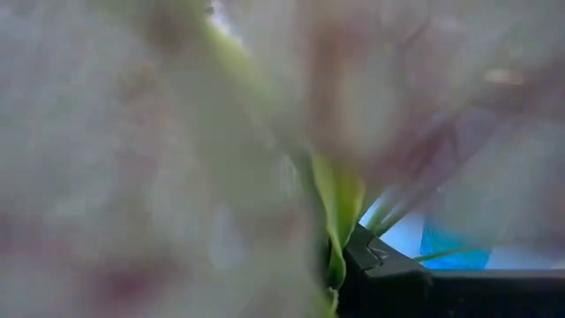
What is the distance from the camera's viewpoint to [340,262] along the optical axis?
6.9cm

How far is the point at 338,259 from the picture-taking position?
69 millimetres

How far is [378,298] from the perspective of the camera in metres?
0.049

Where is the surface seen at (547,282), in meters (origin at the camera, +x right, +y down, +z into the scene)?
(0.032, 0.015, 0.035)

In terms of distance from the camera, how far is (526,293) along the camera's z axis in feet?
0.115

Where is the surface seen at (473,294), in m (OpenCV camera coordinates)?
(0.024, 0.017, 0.035)

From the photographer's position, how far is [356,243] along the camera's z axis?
0.070 m

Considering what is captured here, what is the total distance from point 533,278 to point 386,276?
2.1cm

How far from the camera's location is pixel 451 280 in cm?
3.5

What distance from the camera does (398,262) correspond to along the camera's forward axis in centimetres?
6.1

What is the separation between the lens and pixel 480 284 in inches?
1.37
